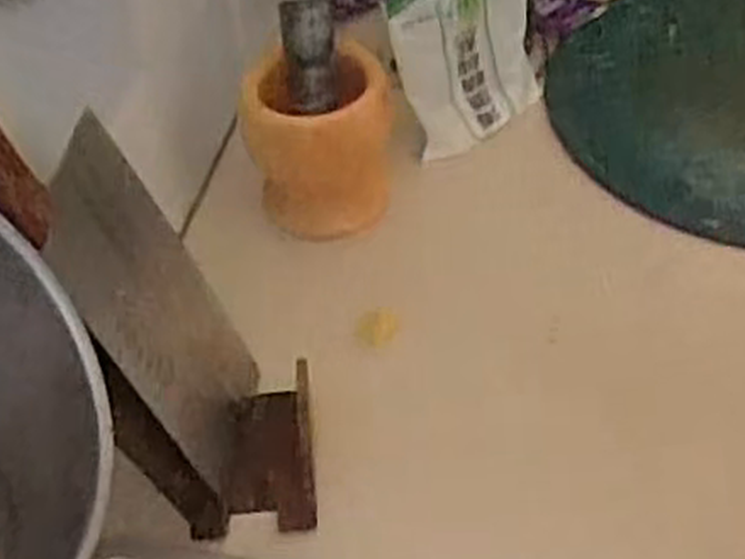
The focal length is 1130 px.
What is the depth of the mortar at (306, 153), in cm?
76.4
